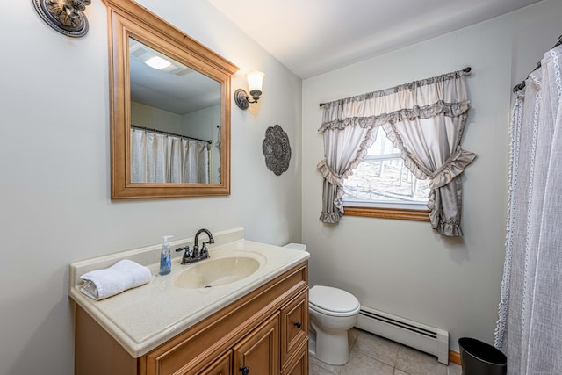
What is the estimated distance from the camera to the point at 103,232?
0.96m

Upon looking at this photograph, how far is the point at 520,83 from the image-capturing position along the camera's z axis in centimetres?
140

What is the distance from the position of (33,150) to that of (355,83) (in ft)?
7.36

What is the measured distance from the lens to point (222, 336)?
2.60 feet

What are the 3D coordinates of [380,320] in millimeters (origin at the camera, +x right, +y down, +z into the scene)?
(882, 1181, 1883)

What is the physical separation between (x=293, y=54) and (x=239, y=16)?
60 cm

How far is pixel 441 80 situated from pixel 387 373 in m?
2.23

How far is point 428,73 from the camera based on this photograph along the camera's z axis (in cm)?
173

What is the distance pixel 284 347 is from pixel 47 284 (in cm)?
106

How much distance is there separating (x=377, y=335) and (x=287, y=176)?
1657 millimetres

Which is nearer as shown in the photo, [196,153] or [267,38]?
[196,153]

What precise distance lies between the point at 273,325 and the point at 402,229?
1.40 meters

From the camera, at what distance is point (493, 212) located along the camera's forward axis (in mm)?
1518

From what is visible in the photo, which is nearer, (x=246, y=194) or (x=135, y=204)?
(x=135, y=204)

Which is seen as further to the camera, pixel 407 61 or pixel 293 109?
pixel 293 109

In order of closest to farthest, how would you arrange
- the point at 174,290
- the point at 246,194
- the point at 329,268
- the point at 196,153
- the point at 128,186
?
the point at 174,290, the point at 128,186, the point at 196,153, the point at 246,194, the point at 329,268

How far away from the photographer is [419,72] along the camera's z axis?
1.77m

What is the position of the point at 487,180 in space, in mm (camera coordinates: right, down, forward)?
(1489, -51, 1532)

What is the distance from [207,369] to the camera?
28.2 inches

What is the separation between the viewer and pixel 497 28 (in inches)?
58.9

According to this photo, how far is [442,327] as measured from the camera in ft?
5.53

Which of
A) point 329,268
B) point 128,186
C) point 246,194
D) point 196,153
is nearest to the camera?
point 128,186

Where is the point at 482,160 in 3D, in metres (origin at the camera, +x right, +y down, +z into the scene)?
(1.47, -0.20, 1.55)
